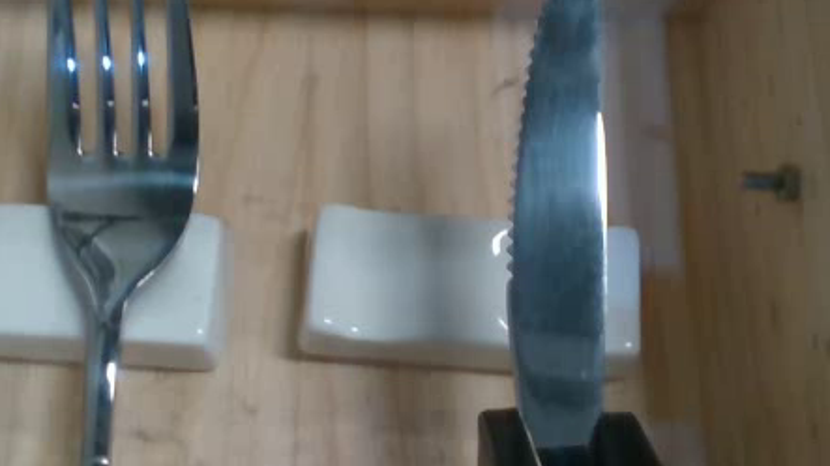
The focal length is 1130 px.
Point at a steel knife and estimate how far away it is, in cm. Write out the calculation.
Location: (561, 264)
Edge pixels: (516, 185), (606, 188)
Span in pixels = √((606 − 516)² + (188 − 185)²) = 90 px
Actual span ≈ 1.4 cm
Depth = focal length × actual span ÷ span in pixels = 1130 × 1.4 ÷ 90 = 17.6 cm
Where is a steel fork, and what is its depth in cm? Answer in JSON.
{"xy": [107, 274], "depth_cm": 24.3}
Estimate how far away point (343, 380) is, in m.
0.258
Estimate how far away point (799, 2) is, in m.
0.229
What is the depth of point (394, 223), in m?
0.254
